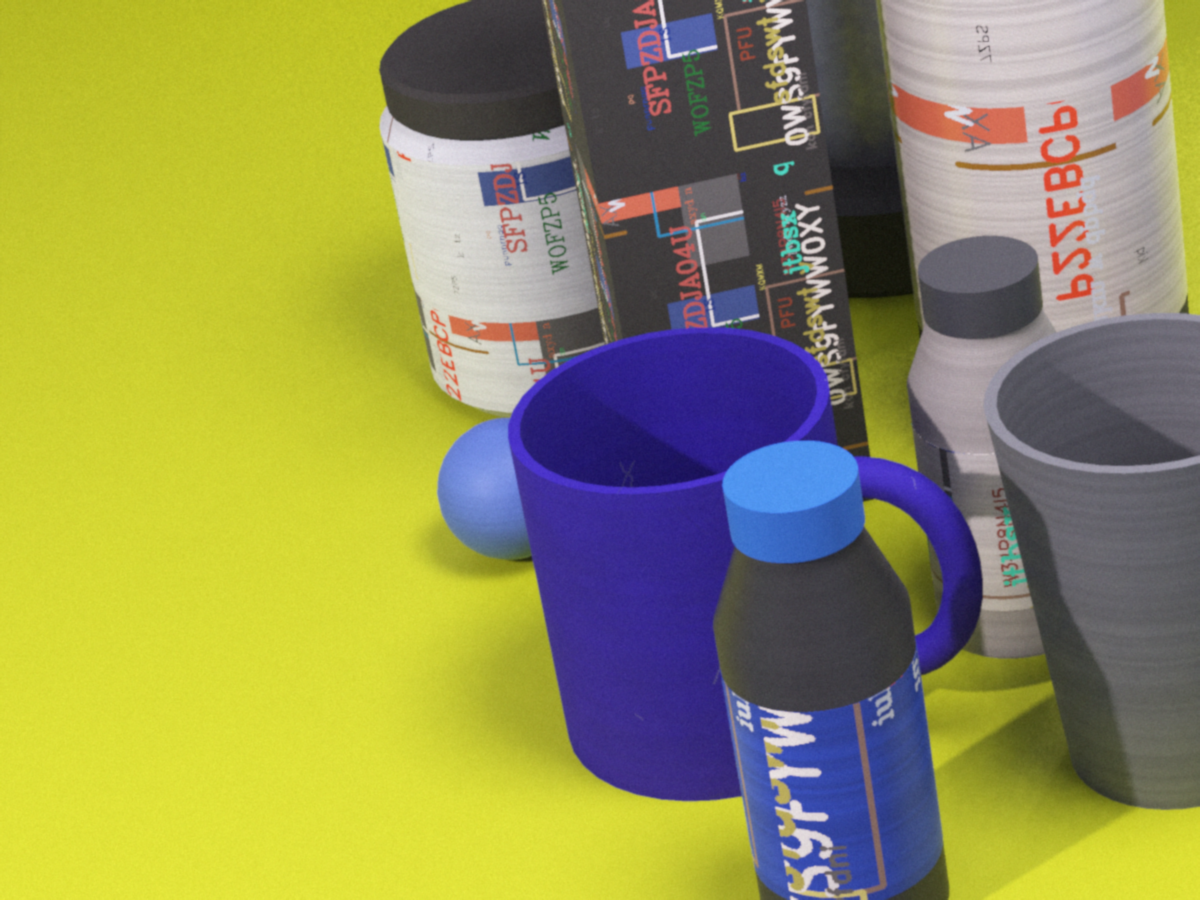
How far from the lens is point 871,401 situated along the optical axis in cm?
100.5

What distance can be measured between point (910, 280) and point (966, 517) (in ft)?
0.665

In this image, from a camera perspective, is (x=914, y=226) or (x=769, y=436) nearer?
(x=769, y=436)

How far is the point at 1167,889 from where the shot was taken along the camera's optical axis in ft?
2.590

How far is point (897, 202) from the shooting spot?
1.040 meters

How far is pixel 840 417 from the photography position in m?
0.942

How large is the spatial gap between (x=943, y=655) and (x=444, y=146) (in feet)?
0.789

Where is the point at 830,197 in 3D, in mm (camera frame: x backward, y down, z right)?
(-909, -68, 62)

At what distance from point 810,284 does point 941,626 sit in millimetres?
127

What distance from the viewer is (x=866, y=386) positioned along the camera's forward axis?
3.325 feet

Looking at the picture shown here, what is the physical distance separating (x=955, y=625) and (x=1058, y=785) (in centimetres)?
4.7

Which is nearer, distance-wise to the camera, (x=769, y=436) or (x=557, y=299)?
(x=769, y=436)

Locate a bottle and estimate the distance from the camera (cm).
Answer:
[824, 688], 74.8 cm

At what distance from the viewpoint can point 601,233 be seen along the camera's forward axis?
0.912m

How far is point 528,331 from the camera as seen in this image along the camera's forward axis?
1005mm

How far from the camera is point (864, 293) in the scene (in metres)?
1.056

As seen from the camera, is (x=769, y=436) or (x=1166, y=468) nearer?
(x=1166, y=468)

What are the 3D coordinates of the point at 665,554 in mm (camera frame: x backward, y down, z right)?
(-811, 25, 16)
